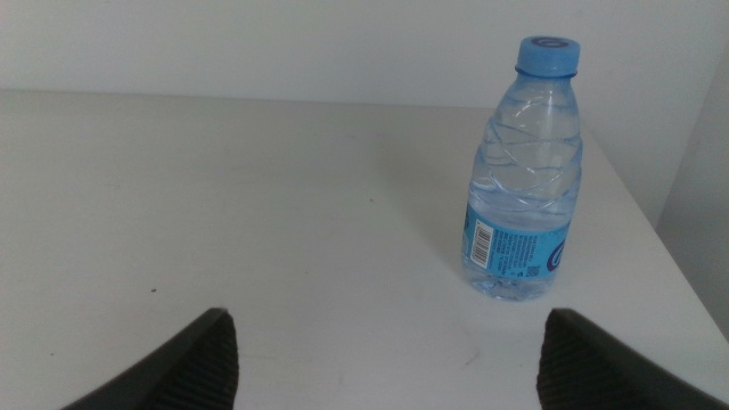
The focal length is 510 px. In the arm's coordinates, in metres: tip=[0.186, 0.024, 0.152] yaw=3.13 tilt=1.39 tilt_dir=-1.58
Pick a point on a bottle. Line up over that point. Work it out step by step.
Bottle: at (527, 171)
Going straight down, the gripper lands: below the image
Error right in the image ≈ 0.087 m
Error up in the image ≈ 0.178 m
Image right, in the arm's axes = (cos(yaw), sin(yaw)) = (cos(3.13), sin(3.13)) = (-1.000, 0.012)
Image up, in the arm's axes = (-sin(yaw), cos(yaw)) = (-0.012, -1.000)
Move = error right × image right + error up × image up = 0.087 × (-1.000, 0.012) + 0.178 × (-0.012, -1.000) = (-0.089, -0.177) m
Goal = tip + move = (0.186, 0.024) + (-0.089, -0.177) = (0.097, -0.153) m
Distance to move = √((-0.089)² + (-0.177)²) = 0.198 m
Lined up to begin with (within 0.02 m)? 0.198 ≥ 0.02, so no
